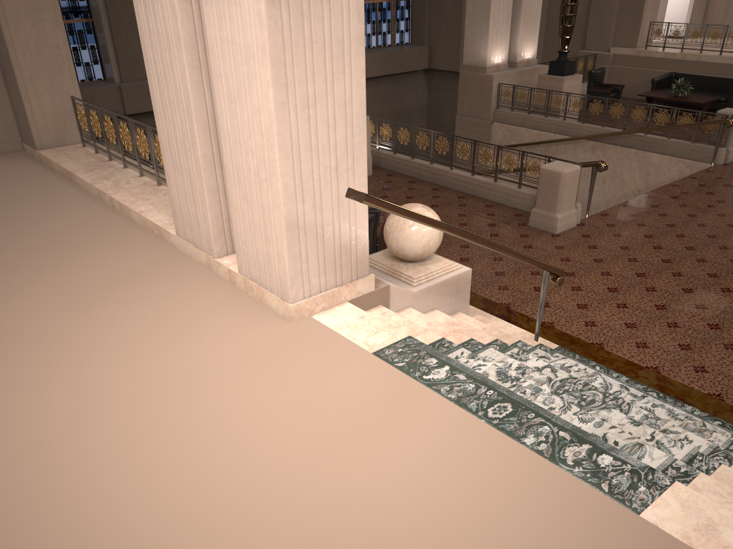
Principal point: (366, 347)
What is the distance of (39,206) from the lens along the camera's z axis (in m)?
6.53

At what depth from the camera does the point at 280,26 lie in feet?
11.3

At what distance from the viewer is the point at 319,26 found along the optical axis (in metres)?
3.60

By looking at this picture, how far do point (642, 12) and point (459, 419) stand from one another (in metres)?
16.1

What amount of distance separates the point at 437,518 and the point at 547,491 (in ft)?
1.77

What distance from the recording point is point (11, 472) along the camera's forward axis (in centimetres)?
307

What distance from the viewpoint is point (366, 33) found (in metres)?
20.0

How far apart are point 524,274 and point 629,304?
1.19m

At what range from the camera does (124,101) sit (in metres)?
15.2

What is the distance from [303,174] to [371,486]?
202cm

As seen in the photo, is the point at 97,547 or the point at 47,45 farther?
the point at 47,45

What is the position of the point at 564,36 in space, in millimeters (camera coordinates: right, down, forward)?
(4055, -6360, 12921)

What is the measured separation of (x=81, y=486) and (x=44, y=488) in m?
0.18

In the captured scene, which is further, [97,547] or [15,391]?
[15,391]

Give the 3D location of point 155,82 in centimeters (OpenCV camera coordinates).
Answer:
(-156, -196, 467)

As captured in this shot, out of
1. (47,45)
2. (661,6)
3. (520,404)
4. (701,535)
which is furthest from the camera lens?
(661,6)

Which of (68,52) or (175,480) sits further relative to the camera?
(68,52)

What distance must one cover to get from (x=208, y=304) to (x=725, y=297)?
17.4 feet

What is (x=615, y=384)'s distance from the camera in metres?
4.76

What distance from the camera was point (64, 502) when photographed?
2.89 metres

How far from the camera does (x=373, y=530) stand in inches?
107

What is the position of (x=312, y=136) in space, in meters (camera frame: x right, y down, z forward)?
(-0.33, -1.29, 3.85)

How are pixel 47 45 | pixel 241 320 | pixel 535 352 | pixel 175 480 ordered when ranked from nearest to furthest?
pixel 175 480 < pixel 241 320 < pixel 535 352 < pixel 47 45
